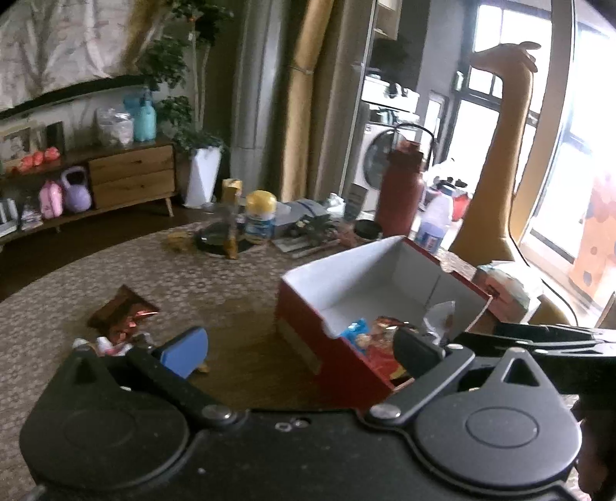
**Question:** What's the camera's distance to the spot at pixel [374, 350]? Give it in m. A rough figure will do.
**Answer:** 0.3 m

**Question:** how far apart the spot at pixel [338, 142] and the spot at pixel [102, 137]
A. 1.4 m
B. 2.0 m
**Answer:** A.

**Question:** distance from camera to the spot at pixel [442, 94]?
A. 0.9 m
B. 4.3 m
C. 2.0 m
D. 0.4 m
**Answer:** C.

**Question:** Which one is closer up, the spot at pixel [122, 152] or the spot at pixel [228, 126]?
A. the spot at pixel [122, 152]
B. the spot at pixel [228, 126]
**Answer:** A.

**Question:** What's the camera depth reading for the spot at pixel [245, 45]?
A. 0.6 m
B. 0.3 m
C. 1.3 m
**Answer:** C.

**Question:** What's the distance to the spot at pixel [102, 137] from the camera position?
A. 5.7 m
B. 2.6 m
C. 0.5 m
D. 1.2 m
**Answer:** D.

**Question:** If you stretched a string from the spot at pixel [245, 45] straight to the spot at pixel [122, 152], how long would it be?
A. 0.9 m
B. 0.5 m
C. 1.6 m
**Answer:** A.

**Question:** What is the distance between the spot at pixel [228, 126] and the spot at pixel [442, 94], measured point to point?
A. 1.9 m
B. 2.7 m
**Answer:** A.

